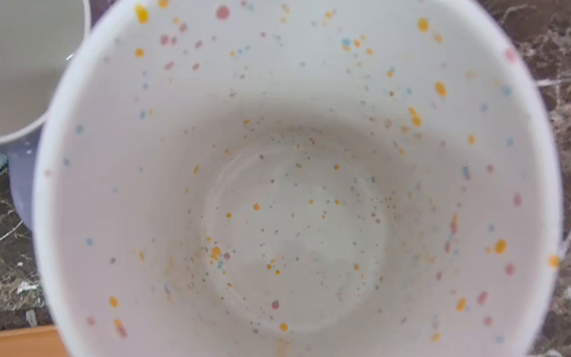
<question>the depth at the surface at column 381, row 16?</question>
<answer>Its depth is about 7.9 cm.</answer>
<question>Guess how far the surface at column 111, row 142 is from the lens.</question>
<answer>7.7 cm, roughly.</answer>
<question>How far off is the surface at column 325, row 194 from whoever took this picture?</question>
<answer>It's 13.7 cm away.</answer>
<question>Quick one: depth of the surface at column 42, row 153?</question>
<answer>It's 6.5 cm away.</answer>
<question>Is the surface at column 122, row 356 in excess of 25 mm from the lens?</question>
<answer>yes</answer>
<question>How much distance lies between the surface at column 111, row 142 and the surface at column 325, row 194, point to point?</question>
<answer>About 7.9 cm apart.</answer>
